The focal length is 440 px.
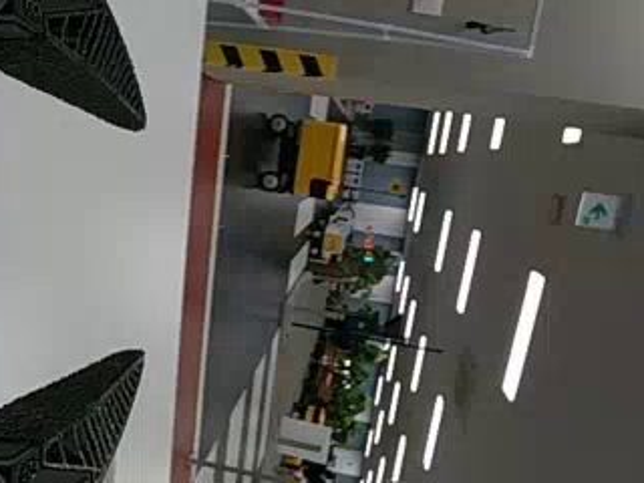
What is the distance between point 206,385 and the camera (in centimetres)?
342.9

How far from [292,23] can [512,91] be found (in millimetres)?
1022

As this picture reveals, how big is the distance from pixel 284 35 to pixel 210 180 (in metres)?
1.179

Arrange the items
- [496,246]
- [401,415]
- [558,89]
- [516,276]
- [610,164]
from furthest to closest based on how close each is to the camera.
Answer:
1. [401,415]
2. [496,246]
3. [516,276]
4. [610,164]
5. [558,89]

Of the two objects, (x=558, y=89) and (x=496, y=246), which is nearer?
(x=558, y=89)

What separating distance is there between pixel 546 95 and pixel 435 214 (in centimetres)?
834.1

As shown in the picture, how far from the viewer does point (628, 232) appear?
2793 mm

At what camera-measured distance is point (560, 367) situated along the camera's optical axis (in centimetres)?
337.0

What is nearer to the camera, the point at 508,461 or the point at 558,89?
the point at 558,89

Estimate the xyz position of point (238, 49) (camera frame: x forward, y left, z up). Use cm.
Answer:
(201.9, 39.0, 89.7)

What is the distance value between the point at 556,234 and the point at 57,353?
13.554 ft

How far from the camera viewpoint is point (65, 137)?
0.332 m

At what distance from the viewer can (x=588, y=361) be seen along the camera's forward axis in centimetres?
302.2

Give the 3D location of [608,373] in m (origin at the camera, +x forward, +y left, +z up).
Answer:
(2.772, -1.827, -0.841)

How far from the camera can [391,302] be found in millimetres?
10389

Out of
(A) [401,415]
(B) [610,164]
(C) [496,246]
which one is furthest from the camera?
(A) [401,415]

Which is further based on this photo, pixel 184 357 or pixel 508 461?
pixel 508 461

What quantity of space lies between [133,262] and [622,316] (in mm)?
3109

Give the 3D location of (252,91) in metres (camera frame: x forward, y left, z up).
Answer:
(3.514, 0.563, 1.214)

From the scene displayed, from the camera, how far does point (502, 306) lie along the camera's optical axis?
4828mm

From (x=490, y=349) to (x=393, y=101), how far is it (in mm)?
3533

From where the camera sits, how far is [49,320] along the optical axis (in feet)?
1.137

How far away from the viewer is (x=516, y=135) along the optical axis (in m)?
5.360
